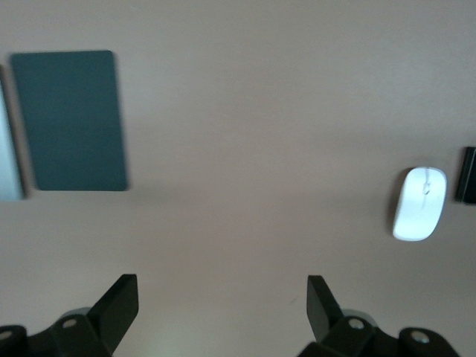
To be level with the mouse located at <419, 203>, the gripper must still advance 0.244 m.
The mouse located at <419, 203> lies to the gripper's right.
